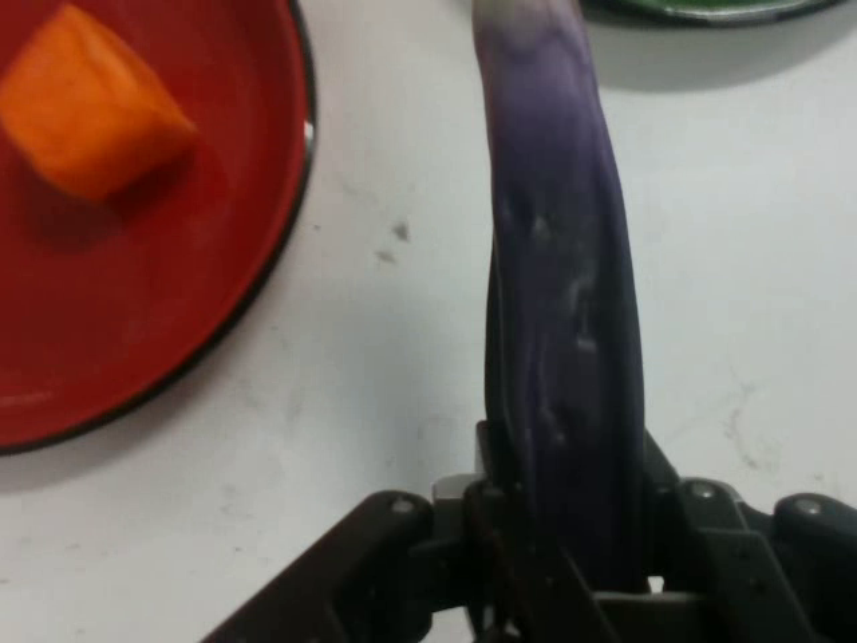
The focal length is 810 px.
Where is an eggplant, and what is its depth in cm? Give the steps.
Position in the image: (561, 336)
Edge pixels: (499, 299), (634, 289)
Size in the image = √((634 - 499)² + (299 - 289)²) = 135 px
True size ≈ 2.5 cm
Distance from the camera = focal length × true size / size in the image = 810 × 2.5 / 135 = 15.0 cm
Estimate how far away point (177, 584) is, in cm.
30.0
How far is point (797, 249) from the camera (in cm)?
30.5
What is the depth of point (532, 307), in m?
0.15
